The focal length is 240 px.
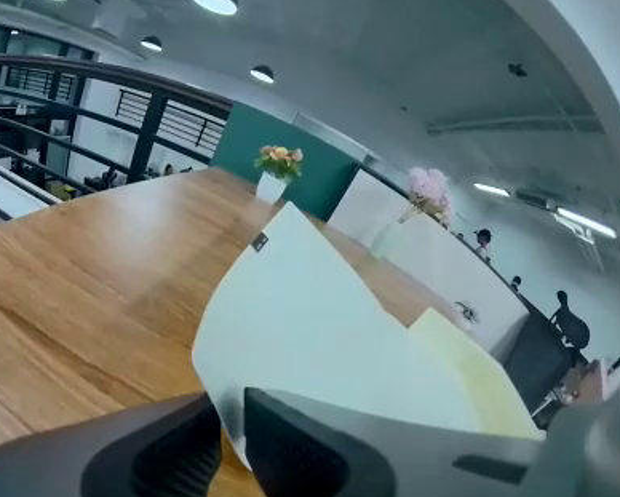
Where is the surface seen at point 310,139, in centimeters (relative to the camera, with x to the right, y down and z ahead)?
(1.4, -34.5, 76.2)

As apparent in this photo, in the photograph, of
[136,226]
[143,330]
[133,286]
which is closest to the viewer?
[143,330]

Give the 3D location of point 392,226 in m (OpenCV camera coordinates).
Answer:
(0.241, -0.066, 0.733)

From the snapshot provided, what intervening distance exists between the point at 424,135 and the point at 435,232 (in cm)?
587.3

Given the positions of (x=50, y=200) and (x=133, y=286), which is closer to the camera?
(x=133, y=286)

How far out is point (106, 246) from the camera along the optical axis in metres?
0.17

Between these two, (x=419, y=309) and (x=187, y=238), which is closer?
(x=187, y=238)

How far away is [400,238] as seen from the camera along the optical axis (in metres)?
0.84

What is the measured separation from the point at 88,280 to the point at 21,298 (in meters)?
0.05

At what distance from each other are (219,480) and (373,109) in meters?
6.34

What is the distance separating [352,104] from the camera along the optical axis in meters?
5.26

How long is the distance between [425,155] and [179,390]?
6.72 meters

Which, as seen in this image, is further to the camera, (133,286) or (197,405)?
(133,286)

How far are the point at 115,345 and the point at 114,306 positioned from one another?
0.04m

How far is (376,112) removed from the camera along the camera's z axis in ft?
17.54

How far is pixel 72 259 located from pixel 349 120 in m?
6.11

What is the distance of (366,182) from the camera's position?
2.518 ft

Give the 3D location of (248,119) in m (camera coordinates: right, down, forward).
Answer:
(-0.179, -0.429, 0.734)

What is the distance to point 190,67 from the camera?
4617 millimetres

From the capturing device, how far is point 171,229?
26.2cm

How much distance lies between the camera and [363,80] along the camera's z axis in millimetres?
5036

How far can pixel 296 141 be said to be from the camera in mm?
760

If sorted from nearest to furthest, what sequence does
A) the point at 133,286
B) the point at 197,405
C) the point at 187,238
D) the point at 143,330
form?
the point at 197,405
the point at 143,330
the point at 133,286
the point at 187,238
